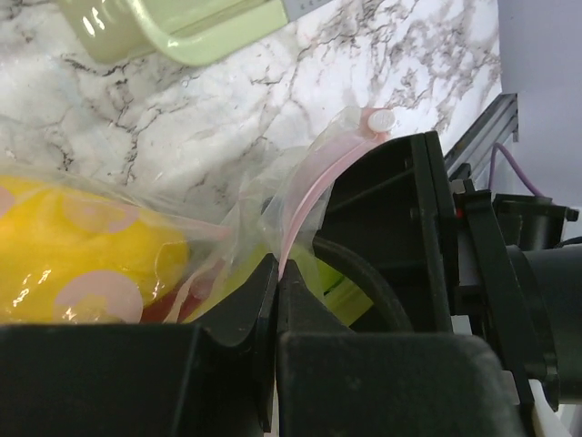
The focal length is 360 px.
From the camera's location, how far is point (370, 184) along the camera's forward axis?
16.2 cm

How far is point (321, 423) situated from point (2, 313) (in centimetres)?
16.1

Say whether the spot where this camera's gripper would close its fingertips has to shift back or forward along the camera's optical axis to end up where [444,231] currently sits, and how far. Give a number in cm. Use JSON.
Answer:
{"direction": "back", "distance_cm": 2.7}

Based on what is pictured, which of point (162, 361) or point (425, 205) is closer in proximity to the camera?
point (162, 361)

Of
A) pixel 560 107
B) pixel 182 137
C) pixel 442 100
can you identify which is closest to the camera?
pixel 182 137

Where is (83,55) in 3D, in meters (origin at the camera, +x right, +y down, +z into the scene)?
(-0.105, -0.083, 0.175)

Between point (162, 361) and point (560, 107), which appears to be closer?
point (162, 361)

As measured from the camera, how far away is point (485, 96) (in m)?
0.541

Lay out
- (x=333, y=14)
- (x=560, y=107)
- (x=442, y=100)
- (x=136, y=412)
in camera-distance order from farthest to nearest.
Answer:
(x=560, y=107) > (x=442, y=100) > (x=333, y=14) > (x=136, y=412)

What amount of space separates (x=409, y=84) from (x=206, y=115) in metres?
0.257

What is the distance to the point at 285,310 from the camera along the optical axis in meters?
0.088

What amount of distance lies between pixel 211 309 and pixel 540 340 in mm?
107

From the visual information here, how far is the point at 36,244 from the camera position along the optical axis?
144mm

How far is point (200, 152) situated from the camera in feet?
0.748

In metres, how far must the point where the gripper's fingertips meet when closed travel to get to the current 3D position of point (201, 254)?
0.071

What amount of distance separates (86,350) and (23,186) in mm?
156

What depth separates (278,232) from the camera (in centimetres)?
14.3

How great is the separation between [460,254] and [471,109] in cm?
45.9

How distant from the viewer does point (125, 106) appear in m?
0.192

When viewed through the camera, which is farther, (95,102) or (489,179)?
(489,179)

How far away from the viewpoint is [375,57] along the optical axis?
338 millimetres

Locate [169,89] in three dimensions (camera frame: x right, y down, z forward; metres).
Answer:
(-0.073, -0.078, 0.208)

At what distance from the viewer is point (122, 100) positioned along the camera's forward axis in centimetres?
19.1

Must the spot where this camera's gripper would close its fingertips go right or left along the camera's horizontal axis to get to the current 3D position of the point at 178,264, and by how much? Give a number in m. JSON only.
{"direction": "left", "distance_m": 0.056}

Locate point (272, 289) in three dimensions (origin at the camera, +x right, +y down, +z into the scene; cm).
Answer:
(-0.6, 2.0, 10.6)

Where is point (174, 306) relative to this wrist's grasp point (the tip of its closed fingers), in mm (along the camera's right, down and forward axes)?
(-57, 26, 40)

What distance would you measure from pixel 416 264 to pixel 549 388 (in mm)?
60
